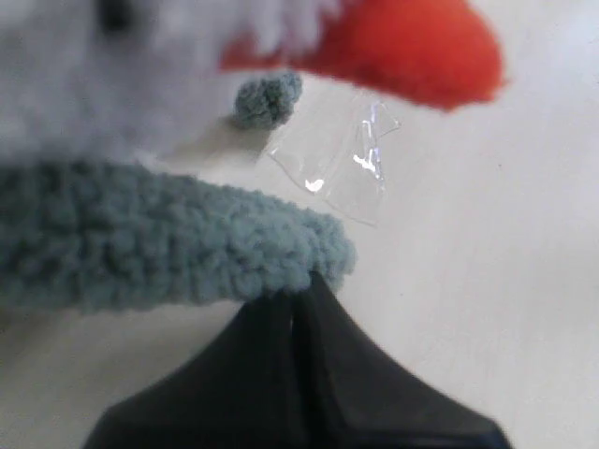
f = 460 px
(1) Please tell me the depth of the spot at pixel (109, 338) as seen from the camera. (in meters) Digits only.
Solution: 0.148
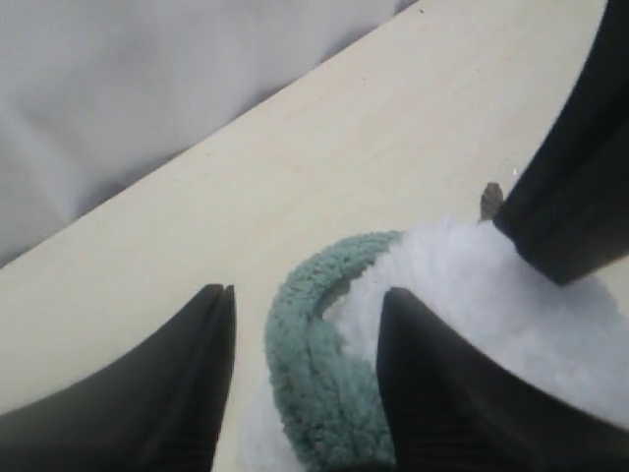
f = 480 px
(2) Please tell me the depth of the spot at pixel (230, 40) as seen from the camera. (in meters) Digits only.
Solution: 0.496
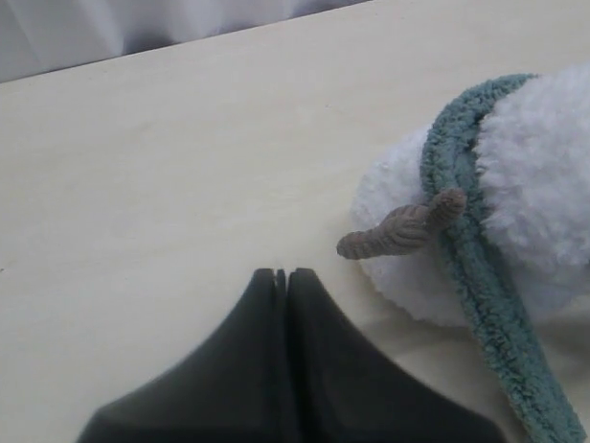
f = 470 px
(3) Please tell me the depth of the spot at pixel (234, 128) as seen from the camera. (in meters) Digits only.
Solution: 0.457
